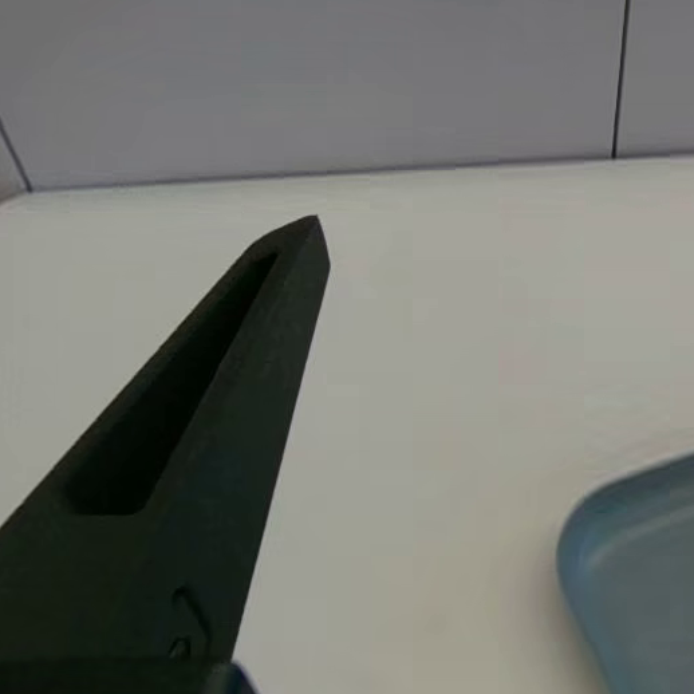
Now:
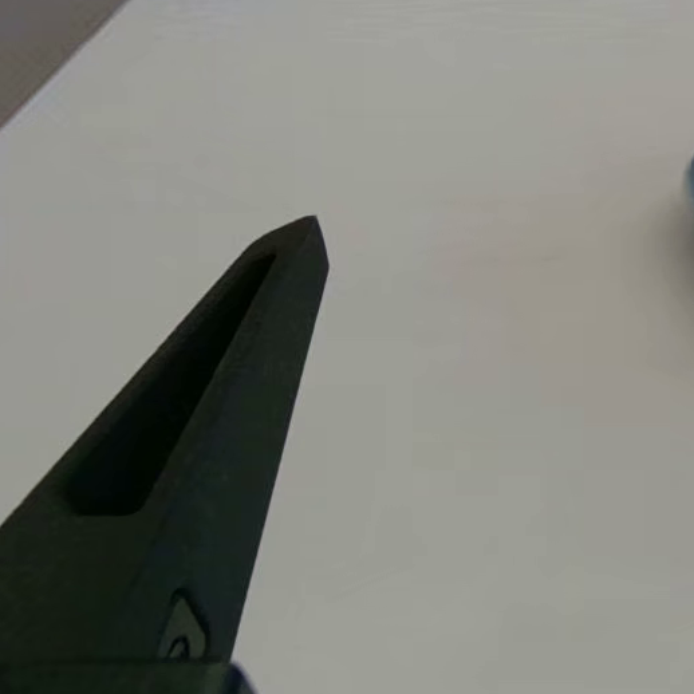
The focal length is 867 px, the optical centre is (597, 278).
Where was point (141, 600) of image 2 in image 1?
on the gripper
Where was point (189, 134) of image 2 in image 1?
hidden
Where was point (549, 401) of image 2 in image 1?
out of view
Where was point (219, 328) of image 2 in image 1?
on the gripper
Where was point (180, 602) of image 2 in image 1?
on the gripper
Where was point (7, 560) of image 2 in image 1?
on the gripper
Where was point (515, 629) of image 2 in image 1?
out of view
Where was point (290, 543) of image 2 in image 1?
out of view
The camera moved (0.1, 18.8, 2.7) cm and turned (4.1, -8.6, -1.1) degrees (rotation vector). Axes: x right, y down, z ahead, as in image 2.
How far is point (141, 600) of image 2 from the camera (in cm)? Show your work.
In image 1: it moves with the camera, so can't triangulate
Estimated depth ≈ 6.7 cm
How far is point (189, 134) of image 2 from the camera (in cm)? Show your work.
In image 1: hidden, so can't triangulate
Estimated depth ≈ 43.3 cm
